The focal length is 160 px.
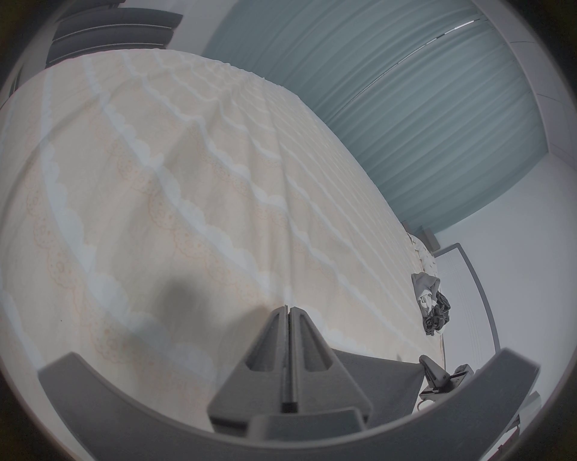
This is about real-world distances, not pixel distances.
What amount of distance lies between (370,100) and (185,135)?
4.982ft

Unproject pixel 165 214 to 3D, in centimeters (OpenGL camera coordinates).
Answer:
(-8.3, 1.1, -9.0)

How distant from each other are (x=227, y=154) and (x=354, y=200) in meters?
0.37

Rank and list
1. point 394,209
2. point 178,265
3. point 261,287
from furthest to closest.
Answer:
point 394,209 > point 261,287 > point 178,265

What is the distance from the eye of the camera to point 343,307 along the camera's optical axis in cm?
17.3

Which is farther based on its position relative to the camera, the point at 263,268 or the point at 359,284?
the point at 359,284

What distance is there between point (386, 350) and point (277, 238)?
270mm

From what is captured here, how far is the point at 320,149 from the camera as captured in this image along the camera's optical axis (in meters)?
0.44

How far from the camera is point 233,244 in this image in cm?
12.0

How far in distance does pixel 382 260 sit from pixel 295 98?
3.349ft

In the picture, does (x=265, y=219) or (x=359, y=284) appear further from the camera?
(x=359, y=284)

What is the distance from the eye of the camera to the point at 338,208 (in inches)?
11.80

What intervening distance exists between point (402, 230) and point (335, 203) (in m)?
1.07

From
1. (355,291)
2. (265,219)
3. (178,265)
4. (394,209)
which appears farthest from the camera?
(394,209)

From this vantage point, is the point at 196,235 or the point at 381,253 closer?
the point at 196,235

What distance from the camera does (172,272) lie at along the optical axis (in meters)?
0.08

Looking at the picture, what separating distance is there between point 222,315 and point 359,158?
1582mm

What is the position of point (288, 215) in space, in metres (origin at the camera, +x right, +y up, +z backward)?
(0.001, 0.017, -0.174)

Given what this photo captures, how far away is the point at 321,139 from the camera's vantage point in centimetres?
54.0

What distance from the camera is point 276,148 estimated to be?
0.780ft

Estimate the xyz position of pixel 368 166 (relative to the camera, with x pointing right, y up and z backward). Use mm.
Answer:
(765, 605, -1311)

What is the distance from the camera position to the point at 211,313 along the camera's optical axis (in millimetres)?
86

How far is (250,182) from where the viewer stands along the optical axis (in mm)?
160
